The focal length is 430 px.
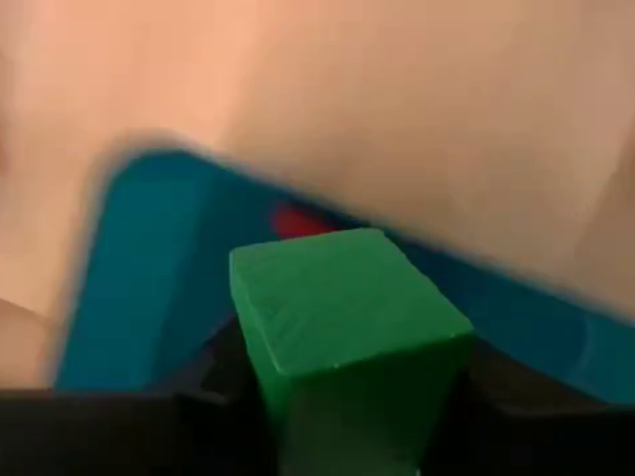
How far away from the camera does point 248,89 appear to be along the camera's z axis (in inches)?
6.54

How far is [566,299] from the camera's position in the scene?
17.8 cm

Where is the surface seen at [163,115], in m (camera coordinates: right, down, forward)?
(-0.062, -0.049, 0.168)

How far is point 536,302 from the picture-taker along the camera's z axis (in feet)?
0.583

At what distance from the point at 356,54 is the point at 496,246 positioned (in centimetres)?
9.2

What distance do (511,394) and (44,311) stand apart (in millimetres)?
196

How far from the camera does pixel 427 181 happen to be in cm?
17.1

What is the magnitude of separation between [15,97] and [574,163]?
8.84 inches

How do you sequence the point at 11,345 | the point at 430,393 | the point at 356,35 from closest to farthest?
the point at 430,393, the point at 356,35, the point at 11,345

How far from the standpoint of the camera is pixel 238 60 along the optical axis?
164 mm

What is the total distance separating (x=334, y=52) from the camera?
16.3 cm

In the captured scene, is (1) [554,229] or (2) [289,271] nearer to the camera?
(2) [289,271]

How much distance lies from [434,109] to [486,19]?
1.40 inches

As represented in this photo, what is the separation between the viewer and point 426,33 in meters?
0.162

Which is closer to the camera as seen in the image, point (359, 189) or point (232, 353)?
point (232, 353)

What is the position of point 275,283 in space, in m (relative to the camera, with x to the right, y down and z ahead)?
(-0.007, 0.007, 0.068)

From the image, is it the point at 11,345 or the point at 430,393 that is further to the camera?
the point at 11,345

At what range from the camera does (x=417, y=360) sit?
63 mm

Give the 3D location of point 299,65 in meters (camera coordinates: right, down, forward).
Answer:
(-0.007, -0.066, 0.164)

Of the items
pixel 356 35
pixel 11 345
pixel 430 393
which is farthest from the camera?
pixel 11 345

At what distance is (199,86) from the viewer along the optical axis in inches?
6.54

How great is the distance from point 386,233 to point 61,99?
0.144 metres

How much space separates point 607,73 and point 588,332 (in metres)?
0.098
